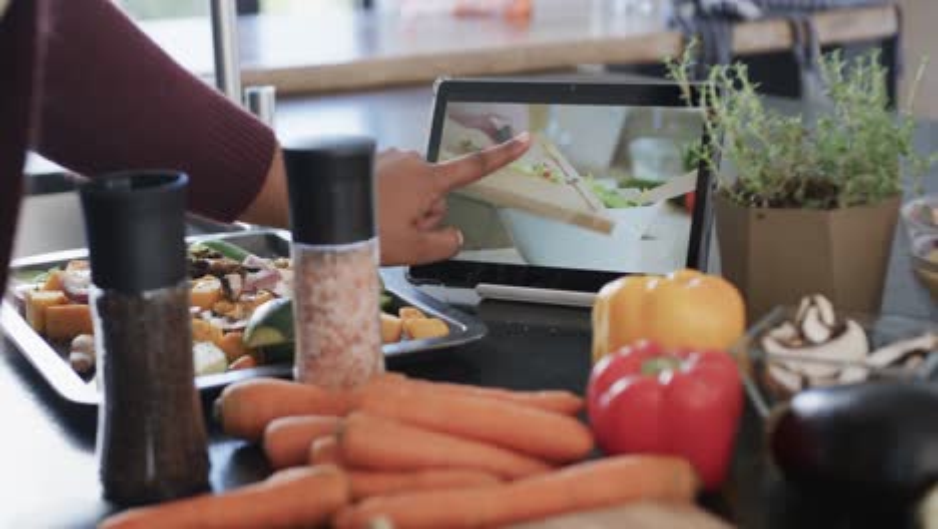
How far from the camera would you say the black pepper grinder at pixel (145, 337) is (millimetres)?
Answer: roughly 1386 mm
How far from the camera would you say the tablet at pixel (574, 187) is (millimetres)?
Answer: roughly 1812 mm
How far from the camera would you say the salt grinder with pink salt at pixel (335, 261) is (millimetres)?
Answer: roughly 1448 mm
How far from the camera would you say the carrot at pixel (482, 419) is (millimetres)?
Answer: roughly 1402 mm
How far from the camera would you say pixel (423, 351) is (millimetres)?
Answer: roughly 1635 mm
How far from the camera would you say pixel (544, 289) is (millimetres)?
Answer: roughly 1811 mm
